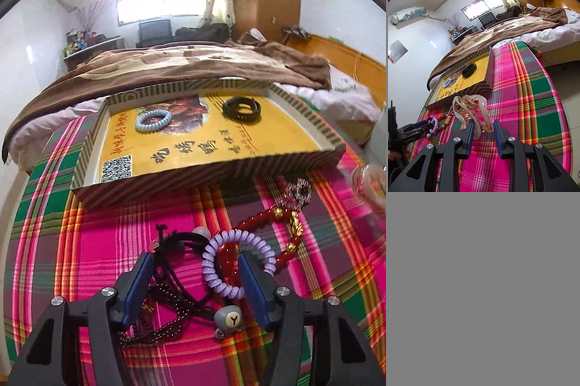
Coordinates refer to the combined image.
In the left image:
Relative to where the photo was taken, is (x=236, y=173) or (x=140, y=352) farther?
(x=236, y=173)

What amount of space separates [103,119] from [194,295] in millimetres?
282

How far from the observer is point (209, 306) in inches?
4.29

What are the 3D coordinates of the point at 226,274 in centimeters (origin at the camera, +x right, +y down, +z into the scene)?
(2.4, 5.9, 12.2)

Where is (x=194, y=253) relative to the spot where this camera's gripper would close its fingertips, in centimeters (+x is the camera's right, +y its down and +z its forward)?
(-0.1, 0.2, 1.1)

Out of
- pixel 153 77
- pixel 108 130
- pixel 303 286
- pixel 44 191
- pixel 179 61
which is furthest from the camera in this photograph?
pixel 179 61

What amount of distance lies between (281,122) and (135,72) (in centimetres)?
66.9

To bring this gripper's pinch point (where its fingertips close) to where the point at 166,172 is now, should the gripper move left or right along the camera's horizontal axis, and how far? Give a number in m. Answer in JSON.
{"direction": "left", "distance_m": 0.024}

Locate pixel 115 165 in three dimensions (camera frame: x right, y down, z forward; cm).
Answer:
(-9.2, -3.5, 20.2)

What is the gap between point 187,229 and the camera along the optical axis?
15.2cm

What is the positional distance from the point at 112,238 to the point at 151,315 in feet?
0.247

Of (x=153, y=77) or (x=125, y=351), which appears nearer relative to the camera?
(x=125, y=351)

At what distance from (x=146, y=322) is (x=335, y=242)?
18.2 cm

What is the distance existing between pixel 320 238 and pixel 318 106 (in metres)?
0.675

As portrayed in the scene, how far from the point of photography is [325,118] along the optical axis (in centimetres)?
29.4

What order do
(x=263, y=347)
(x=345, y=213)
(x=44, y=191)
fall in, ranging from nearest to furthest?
(x=263, y=347) → (x=345, y=213) → (x=44, y=191)

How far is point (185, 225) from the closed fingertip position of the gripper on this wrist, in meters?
0.033

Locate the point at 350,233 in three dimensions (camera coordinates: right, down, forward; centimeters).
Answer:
(16.8, 3.9, 13.7)

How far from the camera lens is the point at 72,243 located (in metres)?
0.144

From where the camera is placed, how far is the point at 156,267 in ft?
0.407

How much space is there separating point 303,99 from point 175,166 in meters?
0.388

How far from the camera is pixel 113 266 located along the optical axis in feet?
0.434

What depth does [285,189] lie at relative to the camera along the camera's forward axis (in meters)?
0.176

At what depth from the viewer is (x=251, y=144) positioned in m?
0.215

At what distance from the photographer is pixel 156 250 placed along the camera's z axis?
0.412 ft

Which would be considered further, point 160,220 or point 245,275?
point 160,220

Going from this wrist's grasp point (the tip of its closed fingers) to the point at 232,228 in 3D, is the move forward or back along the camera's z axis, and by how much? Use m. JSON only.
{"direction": "forward", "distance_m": 0.019}
